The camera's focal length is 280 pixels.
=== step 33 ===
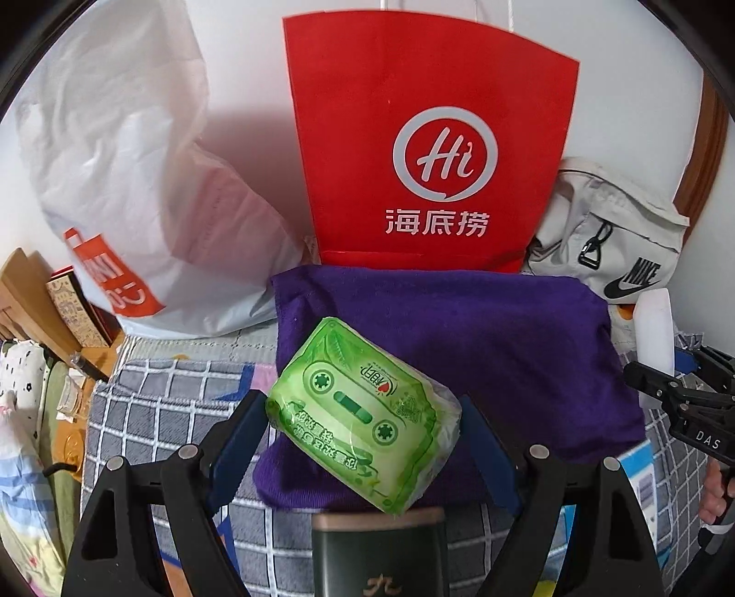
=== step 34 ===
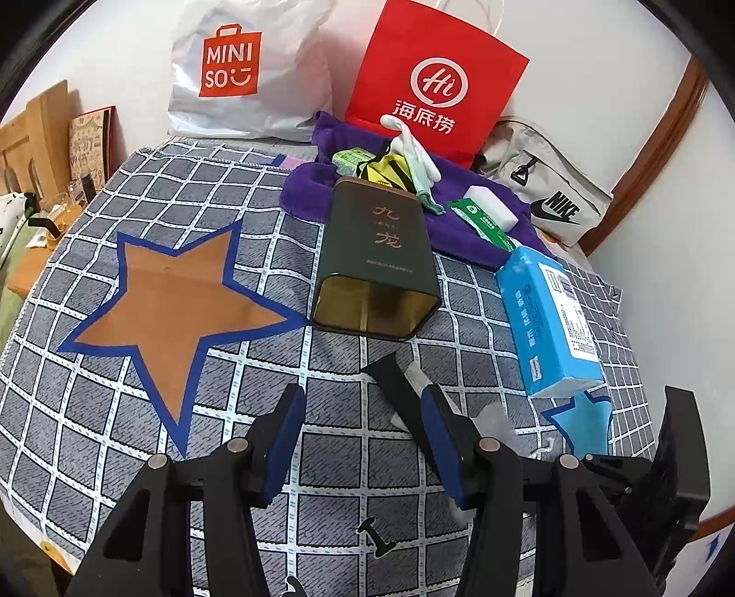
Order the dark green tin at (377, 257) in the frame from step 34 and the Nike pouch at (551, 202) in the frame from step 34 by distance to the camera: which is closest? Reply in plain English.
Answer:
Depth-wise, of the dark green tin at (377, 257) in the frame from step 34 and the Nike pouch at (551, 202) in the frame from step 34, the nearer is the dark green tin.
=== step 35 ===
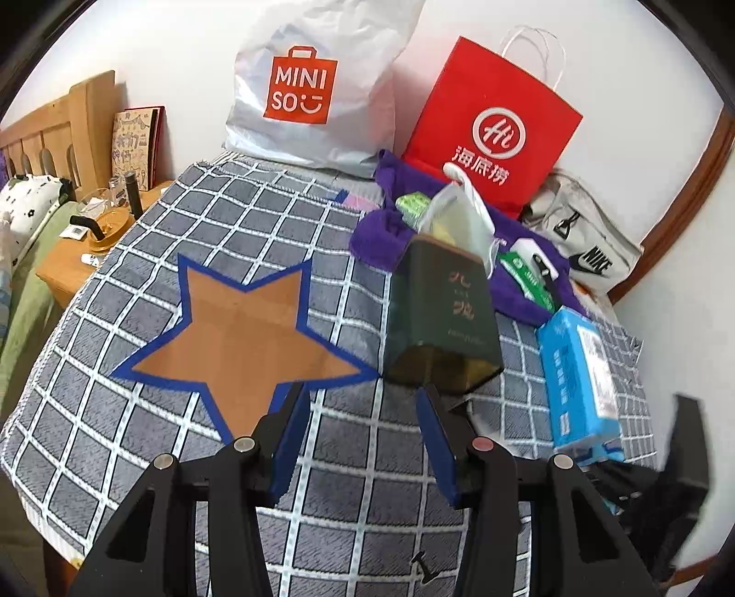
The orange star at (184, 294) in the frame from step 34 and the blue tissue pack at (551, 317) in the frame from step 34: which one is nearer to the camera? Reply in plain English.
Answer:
Of the blue tissue pack at (551, 317) in the frame from step 34 and the orange star at (184, 294) in the frame from step 34, the one nearer the lens is the orange star.
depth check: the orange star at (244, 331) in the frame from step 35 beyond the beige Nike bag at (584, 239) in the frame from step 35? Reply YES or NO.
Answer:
NO
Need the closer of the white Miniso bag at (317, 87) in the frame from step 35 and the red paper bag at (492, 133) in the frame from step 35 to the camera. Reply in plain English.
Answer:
Looking at the white Miniso bag at (317, 87) in the frame from step 35 and the red paper bag at (492, 133) in the frame from step 35, what sits nearer the lens is the white Miniso bag.
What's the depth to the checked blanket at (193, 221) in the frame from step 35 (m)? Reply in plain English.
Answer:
The camera sees the checked blanket at (193, 221) in the frame from step 35 at a depth of 0.245m.
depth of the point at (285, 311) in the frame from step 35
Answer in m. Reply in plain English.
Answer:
The distance from the camera to the point at (285, 311) in the frame from step 35 is 0.223m.
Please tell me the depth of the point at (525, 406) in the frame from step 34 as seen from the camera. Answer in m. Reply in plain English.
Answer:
Relative to the camera, the point at (525, 406) in the frame from step 34 sits at a depth of 0.226m.
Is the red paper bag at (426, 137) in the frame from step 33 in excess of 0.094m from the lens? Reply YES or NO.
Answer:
YES
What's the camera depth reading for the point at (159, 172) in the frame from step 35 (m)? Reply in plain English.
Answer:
The point at (159, 172) in the frame from step 35 appears at a camera distance of 0.518m.
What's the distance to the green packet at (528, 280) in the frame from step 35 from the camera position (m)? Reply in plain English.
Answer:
The camera sees the green packet at (528, 280) in the frame from step 35 at a depth of 0.361m.
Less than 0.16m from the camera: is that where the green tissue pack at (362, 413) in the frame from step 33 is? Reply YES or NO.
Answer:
YES
